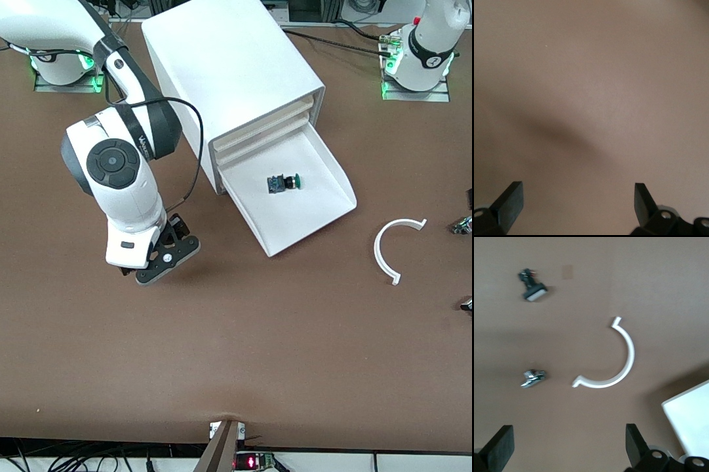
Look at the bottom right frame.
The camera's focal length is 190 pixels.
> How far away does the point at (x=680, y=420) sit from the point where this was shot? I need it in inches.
18
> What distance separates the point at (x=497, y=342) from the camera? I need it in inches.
18
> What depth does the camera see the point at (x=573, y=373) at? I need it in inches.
18
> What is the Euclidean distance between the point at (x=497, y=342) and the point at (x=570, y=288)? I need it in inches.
8
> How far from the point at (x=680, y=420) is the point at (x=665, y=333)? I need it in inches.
8
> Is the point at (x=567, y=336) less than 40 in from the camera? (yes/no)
yes
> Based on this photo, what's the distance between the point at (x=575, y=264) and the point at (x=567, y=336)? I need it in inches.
6
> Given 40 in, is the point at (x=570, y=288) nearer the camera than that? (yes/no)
yes
